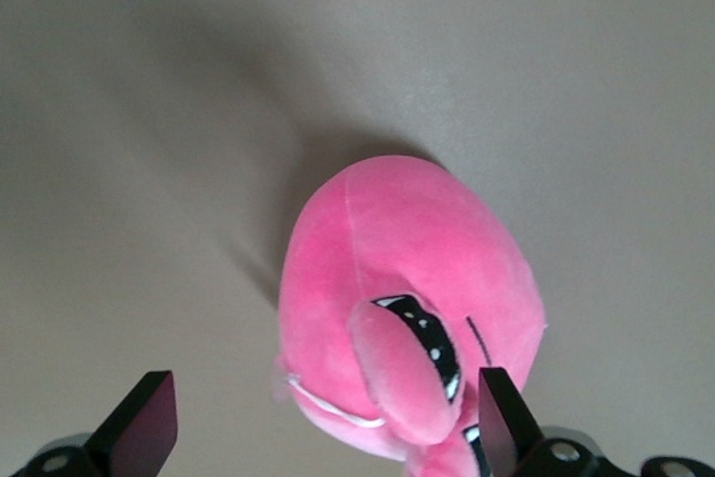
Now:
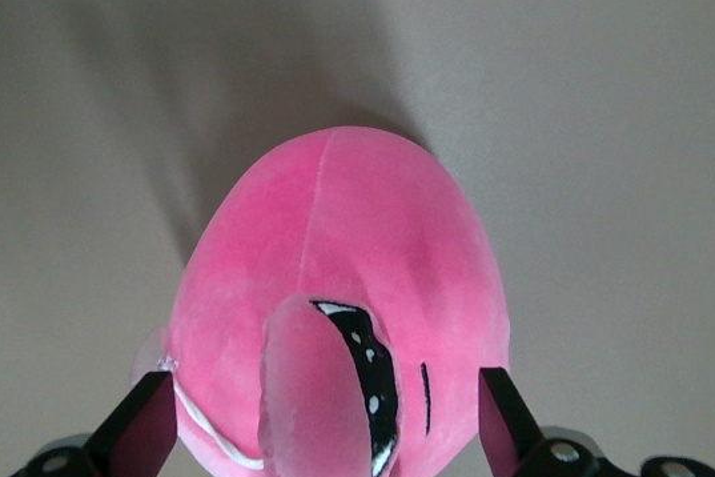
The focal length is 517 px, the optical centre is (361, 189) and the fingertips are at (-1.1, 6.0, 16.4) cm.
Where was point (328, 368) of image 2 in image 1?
[395, 339]
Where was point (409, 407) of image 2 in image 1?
[465, 349]
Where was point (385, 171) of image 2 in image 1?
[394, 191]
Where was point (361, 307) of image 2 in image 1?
[407, 293]
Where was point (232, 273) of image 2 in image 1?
[313, 301]
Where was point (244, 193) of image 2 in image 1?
[301, 242]
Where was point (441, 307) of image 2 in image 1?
[466, 273]
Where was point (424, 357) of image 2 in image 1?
[466, 313]
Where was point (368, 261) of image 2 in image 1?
[403, 260]
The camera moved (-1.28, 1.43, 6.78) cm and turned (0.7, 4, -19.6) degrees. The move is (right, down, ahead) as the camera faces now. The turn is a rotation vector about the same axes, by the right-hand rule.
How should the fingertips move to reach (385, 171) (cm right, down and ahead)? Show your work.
Same point in image 1: (394, 191)
Lens distortion: small
Corrected for the turn = (394, 191) rotated by (-0.7, -4, 19.6) degrees = (355, 202)
Shift in y = 202 - 171 = 31 px
Pixels from centre = 202 - 189 = 13 px
Depth = (focal length × move down - pixels from centre × move ahead) / shift = (517 × 1.43 - 13 × 6.78) / 31 = (739.31 - 88.14) / 31 = 651.17 / 31 = 21.0 cm
Right of the camera = (x - centre x) × depth / focal length = (385 - 361) × 21.0 / 517 = 1.0 cm
Down from the camera = (y - centre y) × depth / focal length = (171 - 189) × 21.0 / 517 = -0.7 cm
From the fingertips = (right, down, depth) - fingertips = (1.0, -0.7, 21.0) - (-1.1, 6.0, 16.4) = (2.1, -6.7, 4.6) cm
Is that point where the fingertips would close? no
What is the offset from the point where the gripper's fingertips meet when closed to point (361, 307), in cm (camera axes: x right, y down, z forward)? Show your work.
Same point in image 1: (407, 293)
Lens distortion: small
Corrected for the turn = (407, 293) rotated by (-0.7, -4, 19.6) degrees = (333, 303)
Shift in x = 333 - 361 = -28 px
Pixels from centre = 333 - 361 = -28 px
Depth = (focal length × move right - pixels from centre × move ahead) / shift = (517 × (-1.28) - (-28) × 6.78) / (-28) = (-661.76 - (-189.84)) / (-28) = -471.92 / (-28) = 16.9 cm
Right of the camera = (x - centre x) × depth / focal length = (361 - 361) × 16.9 / 517 = 0.0 cm
Down from the camera = (y - centre y) × depth / focal length = (307 - 189) × 16.9 / 517 = 3.9 cm
From the fingertips = (right, down, depth) - fingertips = (0.0, 3.9, 16.9) - (-1.1, 6.0, 16.4) = (1.1, -2.1, 0.5) cm
Is that point where the fingertips would close? no
